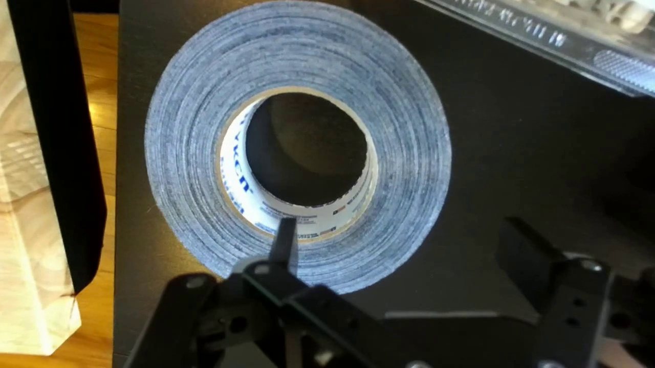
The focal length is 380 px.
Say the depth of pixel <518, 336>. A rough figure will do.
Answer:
approximately 9 cm
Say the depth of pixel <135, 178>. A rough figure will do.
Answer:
approximately 25 cm
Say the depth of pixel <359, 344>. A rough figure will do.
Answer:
approximately 8 cm
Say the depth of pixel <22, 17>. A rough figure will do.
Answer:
approximately 21 cm
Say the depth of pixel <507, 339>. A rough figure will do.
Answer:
approximately 9 cm
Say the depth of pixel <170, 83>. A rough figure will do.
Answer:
approximately 18 cm
